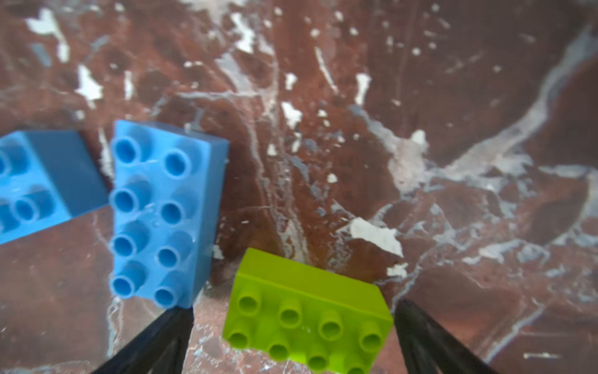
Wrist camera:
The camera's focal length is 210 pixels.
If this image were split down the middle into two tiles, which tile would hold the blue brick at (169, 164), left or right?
Left

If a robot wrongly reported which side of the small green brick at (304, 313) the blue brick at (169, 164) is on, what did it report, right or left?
Right

